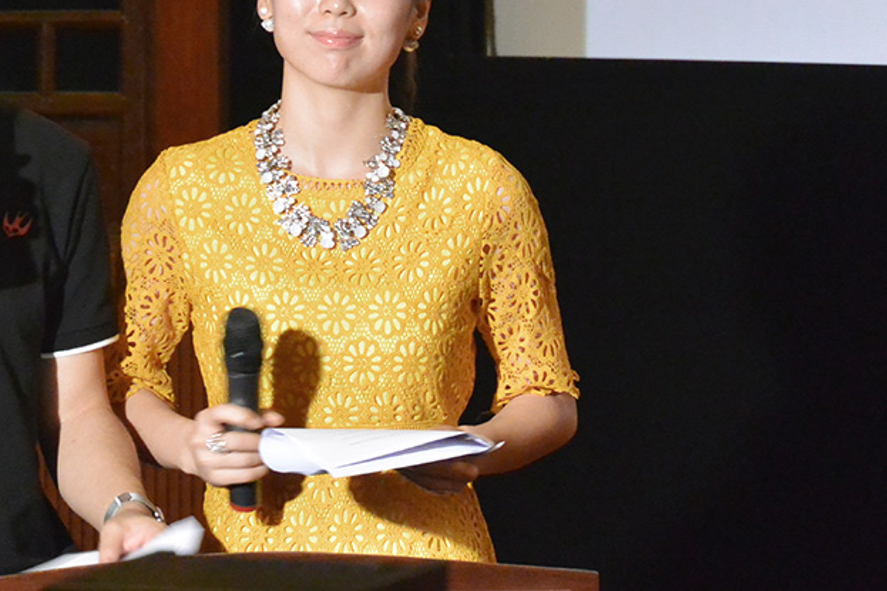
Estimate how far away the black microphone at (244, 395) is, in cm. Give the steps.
Edge pixels: (243, 307), (243, 511)
Real size across the view ~ 19.7 cm
Size in pixels = 511 - 307 = 204 px
Focal length ~ 12090 px
Depth = focal length * real size / size in pixels = 12090 * 19.7 / 204 = 1167.5 cm
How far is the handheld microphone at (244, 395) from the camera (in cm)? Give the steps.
Edge pixels: (243, 307), (243, 512)
Real size across the view ~ 19.7 cm
Size in pixels = 512 - 307 = 205 px
Depth = focal length * real size / size in pixels = 12090 * 19.7 / 205 = 1161.8 cm
